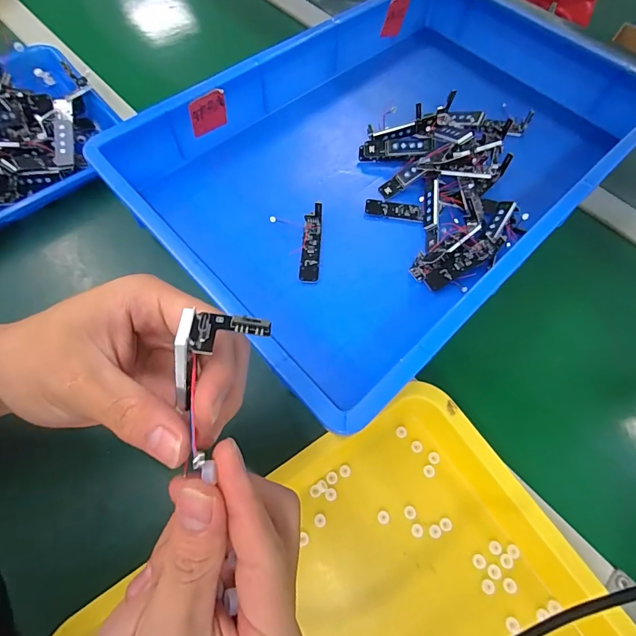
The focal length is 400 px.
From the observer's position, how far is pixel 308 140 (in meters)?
0.481

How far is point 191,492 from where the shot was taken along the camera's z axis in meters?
0.142

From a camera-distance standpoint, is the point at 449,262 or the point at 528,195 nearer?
the point at 449,262

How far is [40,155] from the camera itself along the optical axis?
16.76 inches

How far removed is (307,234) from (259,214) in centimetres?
5.7

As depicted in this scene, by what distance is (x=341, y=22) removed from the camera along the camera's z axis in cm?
48.0

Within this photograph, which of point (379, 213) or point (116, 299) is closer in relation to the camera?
point (116, 299)

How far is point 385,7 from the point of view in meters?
0.512

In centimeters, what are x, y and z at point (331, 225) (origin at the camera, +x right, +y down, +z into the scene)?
(1.4, -10.0, 42.3)

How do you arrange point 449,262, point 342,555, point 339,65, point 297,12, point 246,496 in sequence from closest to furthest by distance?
point 246,496, point 342,555, point 449,262, point 339,65, point 297,12

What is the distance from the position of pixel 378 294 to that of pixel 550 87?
17.02 inches

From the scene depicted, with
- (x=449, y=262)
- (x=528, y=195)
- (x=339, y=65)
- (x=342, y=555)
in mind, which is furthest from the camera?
(x=339, y=65)

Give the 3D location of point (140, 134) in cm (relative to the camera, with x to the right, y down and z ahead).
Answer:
(-18.2, -18.9, 39.8)

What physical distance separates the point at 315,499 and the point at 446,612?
4.52 inches

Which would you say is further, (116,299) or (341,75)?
(341,75)

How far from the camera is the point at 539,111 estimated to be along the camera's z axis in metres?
0.514

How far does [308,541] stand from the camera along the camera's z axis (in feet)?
1.013

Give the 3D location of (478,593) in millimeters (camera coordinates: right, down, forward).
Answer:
(114, 195, 299)

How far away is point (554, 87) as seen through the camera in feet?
1.773

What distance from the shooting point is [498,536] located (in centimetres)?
31.3

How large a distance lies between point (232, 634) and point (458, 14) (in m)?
0.729

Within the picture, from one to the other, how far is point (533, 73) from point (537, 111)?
83 millimetres

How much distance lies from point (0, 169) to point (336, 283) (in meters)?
0.372
